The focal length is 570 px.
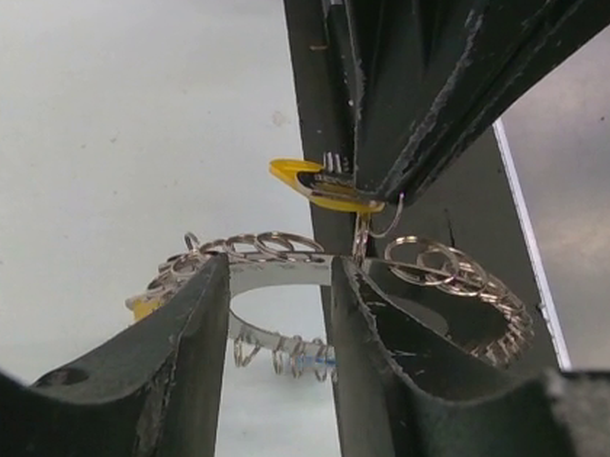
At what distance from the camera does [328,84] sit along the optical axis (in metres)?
0.46

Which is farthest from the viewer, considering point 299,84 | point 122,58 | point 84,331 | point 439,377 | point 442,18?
point 299,84

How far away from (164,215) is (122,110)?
0.286ft

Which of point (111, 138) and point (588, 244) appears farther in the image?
point (588, 244)

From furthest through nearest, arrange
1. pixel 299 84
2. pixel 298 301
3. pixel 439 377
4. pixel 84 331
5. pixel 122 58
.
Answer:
pixel 299 84, pixel 122 58, pixel 298 301, pixel 84 331, pixel 439 377

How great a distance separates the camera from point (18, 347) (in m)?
0.33

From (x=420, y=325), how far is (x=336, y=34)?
414 mm

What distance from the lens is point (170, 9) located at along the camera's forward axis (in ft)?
1.45

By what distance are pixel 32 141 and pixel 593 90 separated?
1.519 feet

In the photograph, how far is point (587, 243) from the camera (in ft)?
1.45

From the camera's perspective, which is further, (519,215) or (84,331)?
(519,215)

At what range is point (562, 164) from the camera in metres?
0.47

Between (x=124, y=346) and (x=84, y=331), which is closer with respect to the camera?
(x=124, y=346)

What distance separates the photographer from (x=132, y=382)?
67mm

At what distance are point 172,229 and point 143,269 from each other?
0.03 m

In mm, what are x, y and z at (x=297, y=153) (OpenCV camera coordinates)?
(-6, -56, 420)

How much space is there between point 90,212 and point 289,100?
0.558ft

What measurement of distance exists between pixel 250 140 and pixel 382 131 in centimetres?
29.1

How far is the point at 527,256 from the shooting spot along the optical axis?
0.42m

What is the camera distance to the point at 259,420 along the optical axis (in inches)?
13.74

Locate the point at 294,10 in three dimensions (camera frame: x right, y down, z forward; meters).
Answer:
(-0.009, -0.186, 0.475)

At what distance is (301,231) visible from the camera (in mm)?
399

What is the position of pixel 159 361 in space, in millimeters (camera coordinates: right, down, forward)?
(-20, 18, 77)
